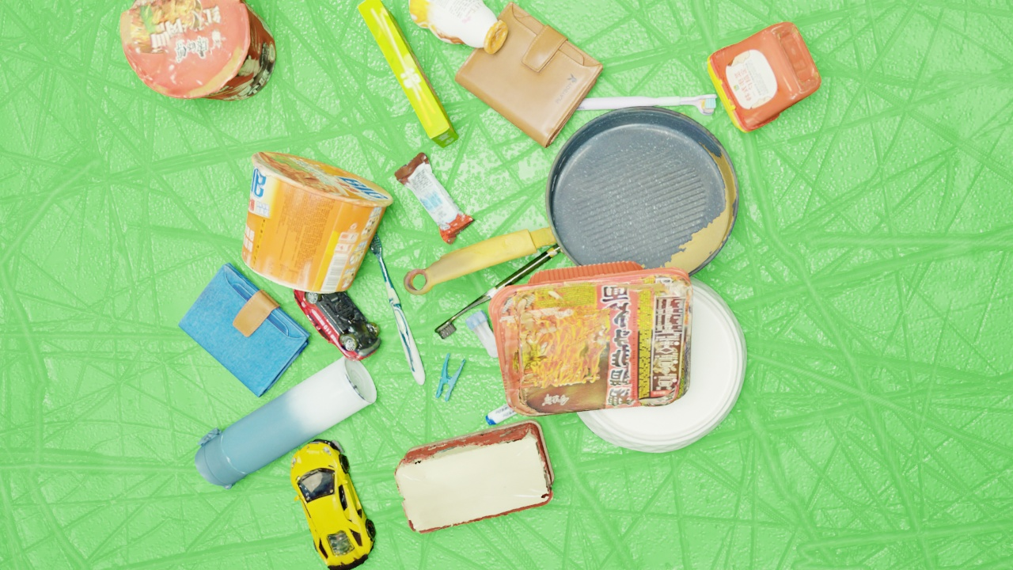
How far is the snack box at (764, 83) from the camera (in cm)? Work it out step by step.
Opposite edges: (718, 96), (810, 54)
Real size across the line of sight ≈ 10.3 cm
Size in pixels = √((810 - 718)² + (96 - 54)²) = 101 px
Focal length ≈ 730 px
Distance = focal length × real size / size in pixels = 730 × 10.3 / 101 = 74.4 cm
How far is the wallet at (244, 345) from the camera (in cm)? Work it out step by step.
Opposite edges: (201, 292), (286, 368)
Real size across the line of sight ≈ 13.4 cm
Size in pixels = √((286 - 201)² + (368 - 292)²) = 114 px
Distance = focal length × real size / size in pixels = 730 × 13.4 / 114 = 85.8 cm
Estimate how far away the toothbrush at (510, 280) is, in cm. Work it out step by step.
Opposite edges: (438, 335), (560, 246)
Real size across the line of sight ≈ 17.2 cm
Size in pixels = √((560 - 438)² + (335 - 246)²) = 151 px
Distance = focal length × real size / size in pixels = 730 × 17.2 / 151 = 83.2 cm
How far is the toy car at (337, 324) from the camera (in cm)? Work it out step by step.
Opposite edges: (294, 289), (359, 360)
Real size across the line of sight ≈ 11.0 cm
Size in pixels = √((359 - 294)² + (360 - 289)²) = 96 px
Distance = focal length × real size / size in pixels = 730 × 11.0 / 96 = 83.6 cm
